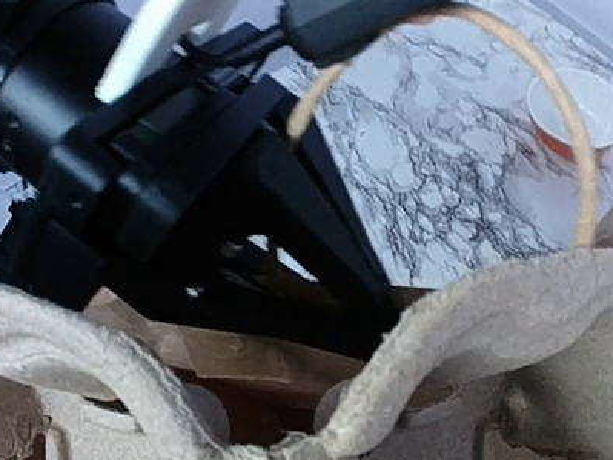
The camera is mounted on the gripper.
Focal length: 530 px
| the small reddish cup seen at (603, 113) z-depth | 51.6 cm |
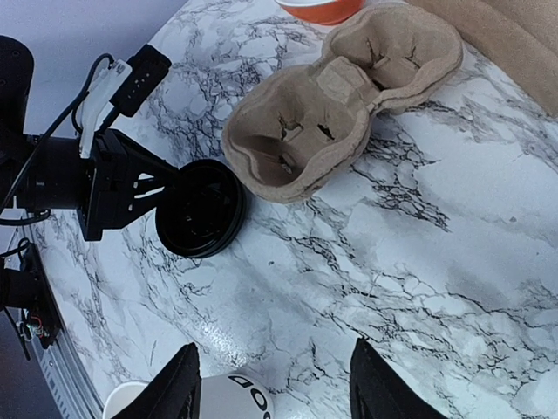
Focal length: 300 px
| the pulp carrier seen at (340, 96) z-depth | 20.7 cm |
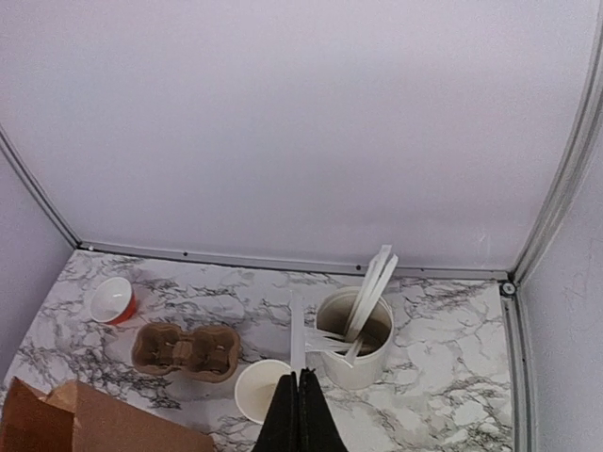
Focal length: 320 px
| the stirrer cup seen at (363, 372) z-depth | 40.8 cm |
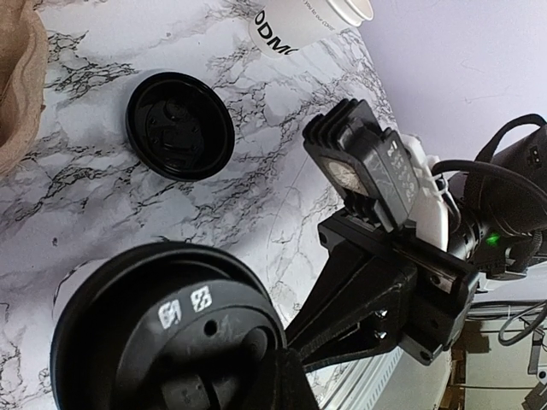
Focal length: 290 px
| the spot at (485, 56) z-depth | 46.6 cm |
